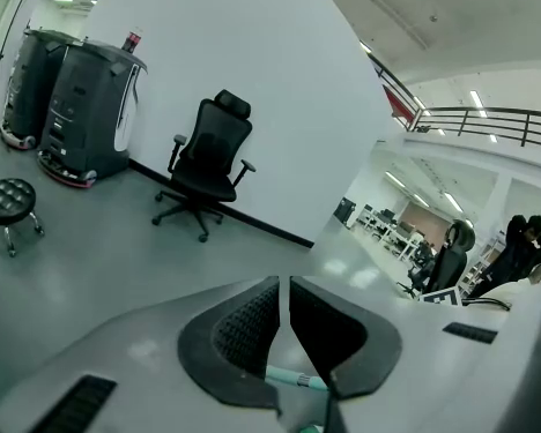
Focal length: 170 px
Question: I'd like to know which is nearer the camera: the office chair at (212, 165) or point (408, 127). Not visible? Then just say "can't see it".
Answer: The office chair at (212, 165) is in front.

Question: Compare the depth of point (351, 207) and point (408, 290); which is closer to the camera?
Answer: Should be point (408, 290).

